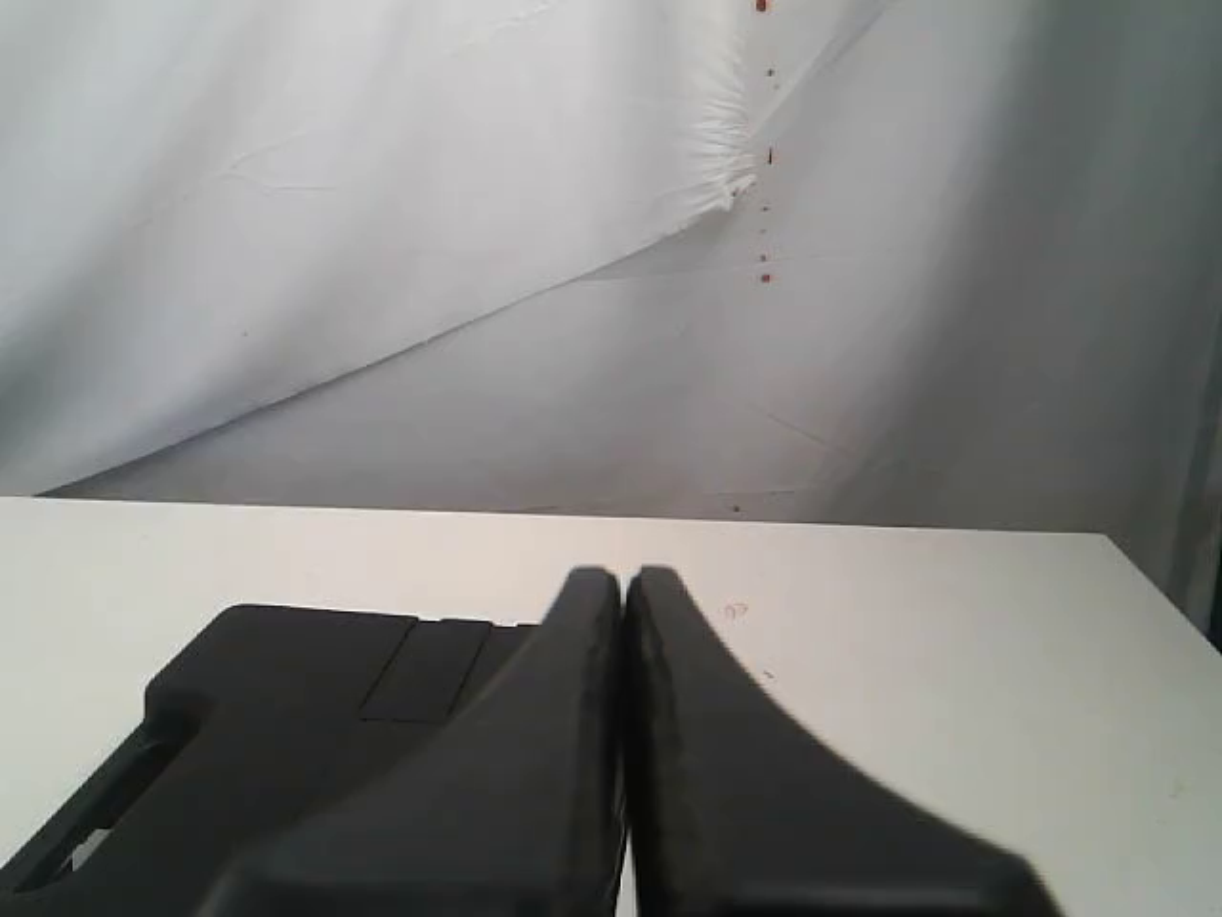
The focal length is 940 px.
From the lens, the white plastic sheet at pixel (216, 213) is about 0.911 meters away.
